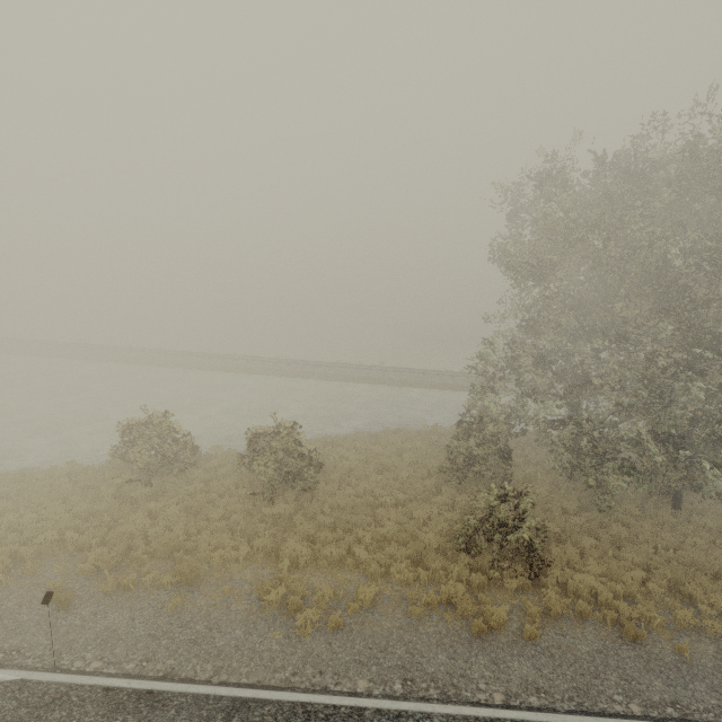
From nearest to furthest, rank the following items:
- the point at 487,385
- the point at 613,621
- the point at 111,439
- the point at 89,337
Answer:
the point at 613,621, the point at 487,385, the point at 111,439, the point at 89,337

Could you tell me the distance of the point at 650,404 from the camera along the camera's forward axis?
12828 mm

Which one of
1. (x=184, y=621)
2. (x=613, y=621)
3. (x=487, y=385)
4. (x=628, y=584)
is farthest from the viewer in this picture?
(x=487, y=385)

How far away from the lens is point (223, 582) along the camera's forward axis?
10422 mm

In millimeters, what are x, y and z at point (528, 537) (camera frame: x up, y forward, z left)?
(-5307, 10852, -5036)

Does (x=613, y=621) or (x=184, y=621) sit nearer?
(x=184, y=621)

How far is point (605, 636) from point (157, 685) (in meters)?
10.9

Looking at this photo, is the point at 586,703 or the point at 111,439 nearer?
the point at 586,703

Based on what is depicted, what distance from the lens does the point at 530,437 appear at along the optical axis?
22.2m

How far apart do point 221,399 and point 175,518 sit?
53.3 feet

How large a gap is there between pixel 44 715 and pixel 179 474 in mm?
9476

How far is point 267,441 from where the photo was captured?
1391cm

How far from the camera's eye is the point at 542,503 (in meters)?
15.2

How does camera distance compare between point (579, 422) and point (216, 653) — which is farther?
point (579, 422)

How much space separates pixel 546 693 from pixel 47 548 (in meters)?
14.2

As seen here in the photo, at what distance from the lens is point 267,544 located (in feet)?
38.3

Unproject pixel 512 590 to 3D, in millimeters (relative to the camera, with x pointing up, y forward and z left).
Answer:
(-6747, 10609, -4459)

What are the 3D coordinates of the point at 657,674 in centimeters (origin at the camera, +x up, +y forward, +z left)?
(-749, 863, -708)

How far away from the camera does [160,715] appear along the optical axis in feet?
22.9

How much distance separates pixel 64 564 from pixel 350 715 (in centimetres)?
914
